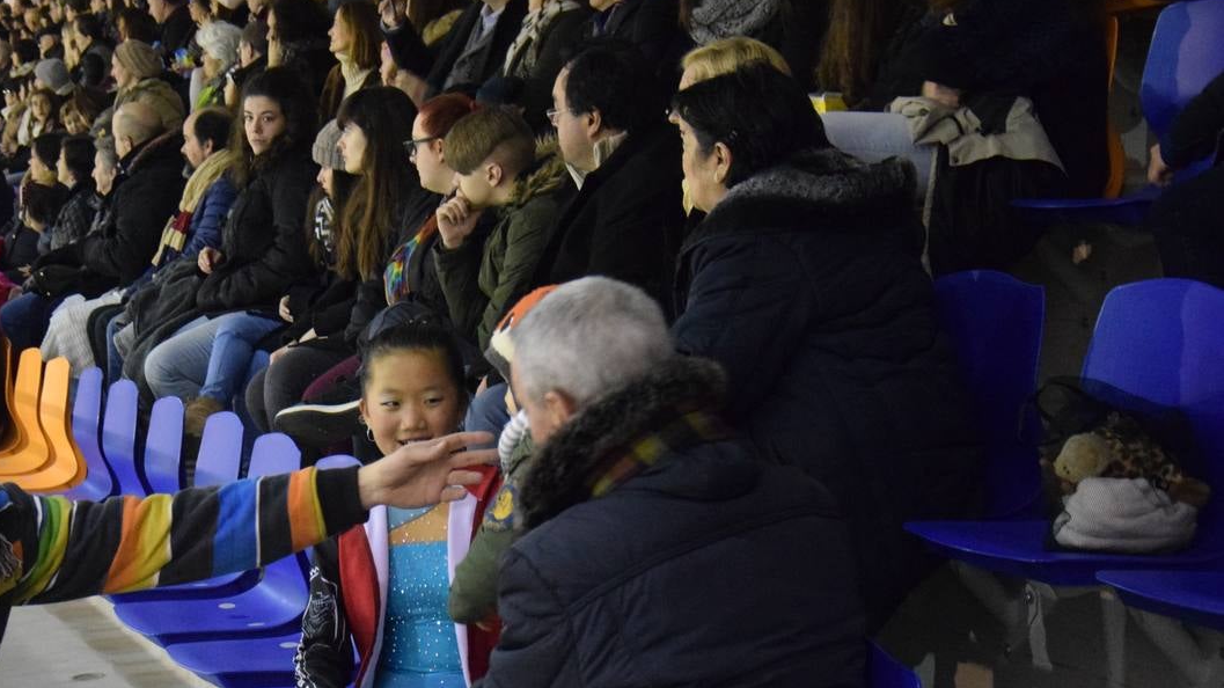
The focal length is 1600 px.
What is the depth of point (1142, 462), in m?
2.453
